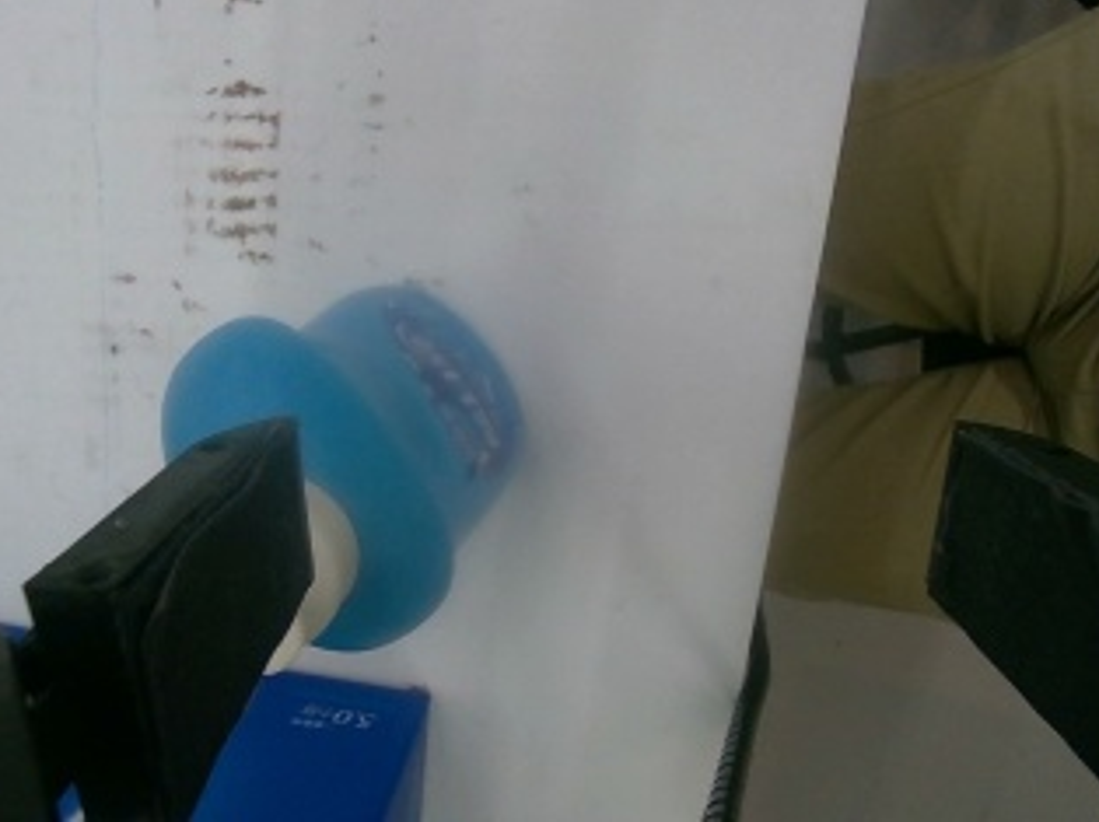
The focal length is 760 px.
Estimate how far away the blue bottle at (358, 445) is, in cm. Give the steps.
Physical size: about 7.2 cm
Endpoints: (275, 322), (449, 580)
Apparent size = sqrt((449 - 275)^2 + (580 - 322)^2) = 311 px
Distance from the camera = focal length * physical size / apparent size = 760 * 7.2 / 311 = 17.6 cm
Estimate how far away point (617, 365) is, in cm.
31.9
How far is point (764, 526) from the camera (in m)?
0.329
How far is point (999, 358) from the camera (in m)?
0.467
